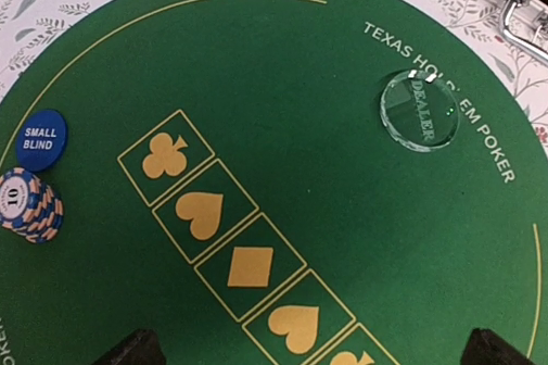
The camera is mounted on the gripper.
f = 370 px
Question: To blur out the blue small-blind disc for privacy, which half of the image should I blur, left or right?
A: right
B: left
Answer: B

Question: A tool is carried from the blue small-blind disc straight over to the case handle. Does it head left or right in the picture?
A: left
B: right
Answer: B

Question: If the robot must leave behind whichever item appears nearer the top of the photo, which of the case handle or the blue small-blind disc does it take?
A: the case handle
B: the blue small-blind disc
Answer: B

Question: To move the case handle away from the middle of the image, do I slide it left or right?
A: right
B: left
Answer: A

